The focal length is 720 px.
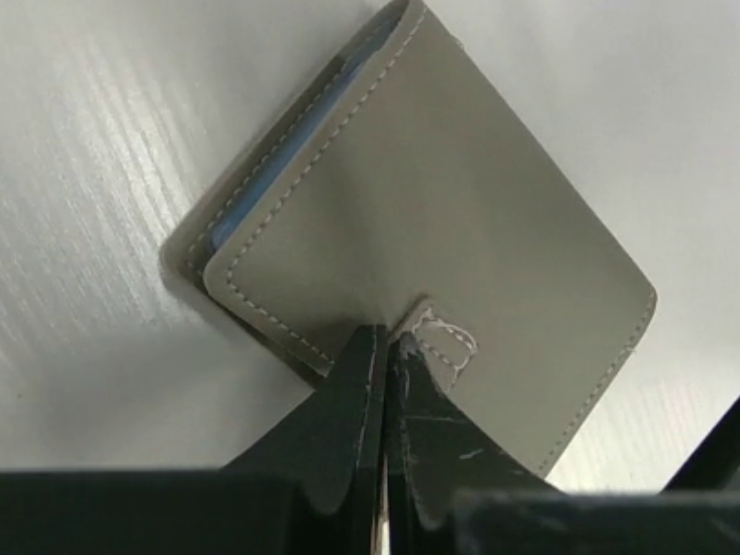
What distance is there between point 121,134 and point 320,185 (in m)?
0.039

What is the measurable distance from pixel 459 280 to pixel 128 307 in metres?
0.068

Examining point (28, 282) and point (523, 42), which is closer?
point (28, 282)

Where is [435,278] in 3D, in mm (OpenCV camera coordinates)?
(14, 0, 151)

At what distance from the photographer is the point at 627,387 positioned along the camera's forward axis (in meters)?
0.232

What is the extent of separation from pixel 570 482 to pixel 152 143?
0.158 meters

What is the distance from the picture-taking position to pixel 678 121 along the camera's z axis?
0.792 feet

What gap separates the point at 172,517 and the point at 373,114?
113mm

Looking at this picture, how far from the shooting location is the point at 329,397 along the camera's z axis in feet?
0.342

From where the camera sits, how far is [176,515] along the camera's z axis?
33 mm

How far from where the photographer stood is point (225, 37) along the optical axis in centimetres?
14.5

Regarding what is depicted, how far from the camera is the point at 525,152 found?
158 millimetres

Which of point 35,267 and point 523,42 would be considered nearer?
point 35,267

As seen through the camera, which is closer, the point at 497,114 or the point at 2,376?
the point at 2,376

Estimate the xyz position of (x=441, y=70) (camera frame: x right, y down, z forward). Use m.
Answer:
(0.014, -0.042, 0.143)

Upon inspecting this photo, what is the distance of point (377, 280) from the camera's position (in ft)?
0.477

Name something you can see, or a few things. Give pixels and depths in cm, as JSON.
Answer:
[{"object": "card holder", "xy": [424, 203], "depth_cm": 14.7}]

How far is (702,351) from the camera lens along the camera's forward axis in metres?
0.258
